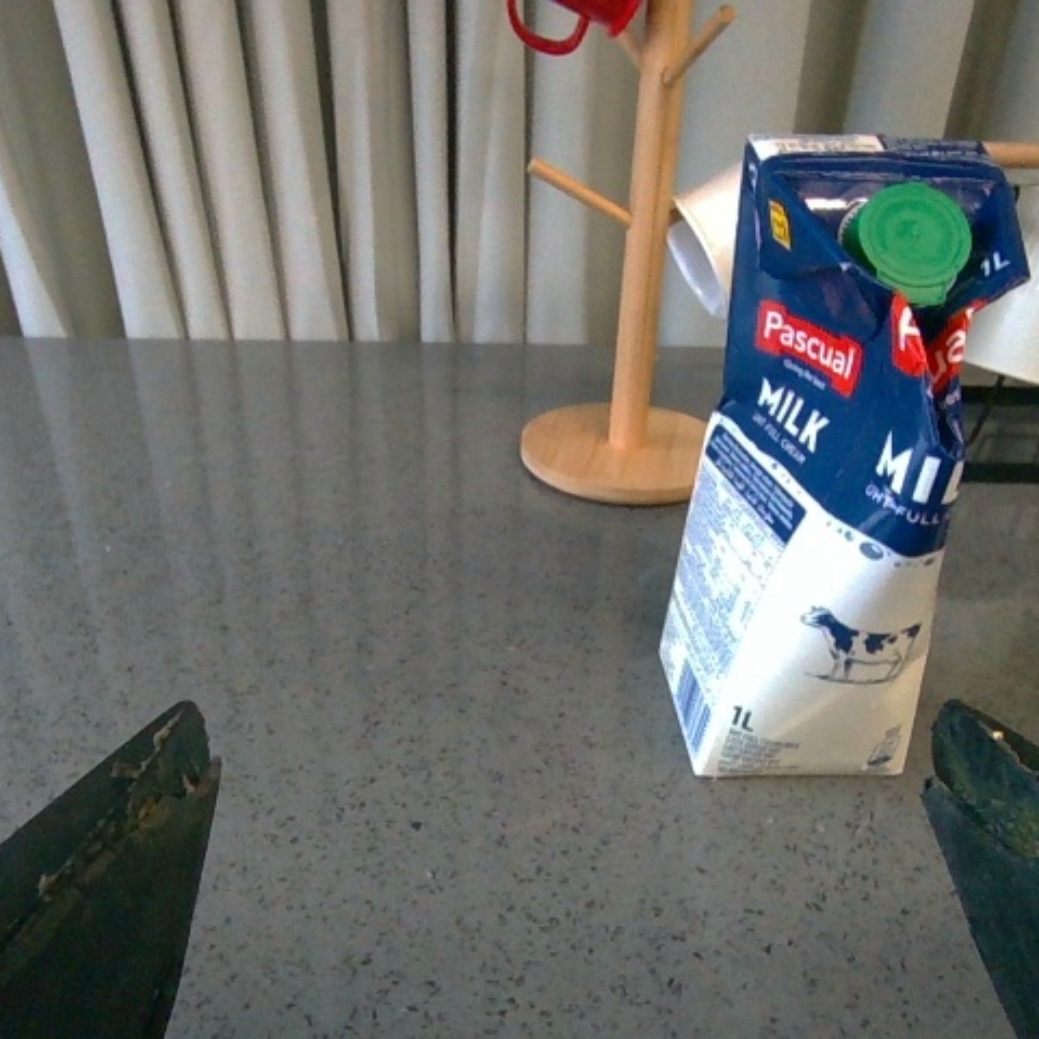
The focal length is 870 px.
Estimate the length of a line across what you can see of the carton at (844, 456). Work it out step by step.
True size ≈ 19.8 cm
Endpoints: (790, 772), (898, 142)
Size in the image = sqrt((898 - 790)^2 + (772 - 142)^2) = 639 px
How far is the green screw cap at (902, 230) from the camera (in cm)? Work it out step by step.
True size ≈ 2.9 cm
Endpoints: (865, 204), (957, 269)
Size in the image = sqrt((957 - 865)^2 + (269 - 204)^2) = 113 px
Distance = focal length * true size / size in the image = 870 * 2.9 / 113 = 22.3 cm
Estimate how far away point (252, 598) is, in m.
0.392
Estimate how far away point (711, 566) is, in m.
0.303
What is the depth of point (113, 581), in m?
0.402
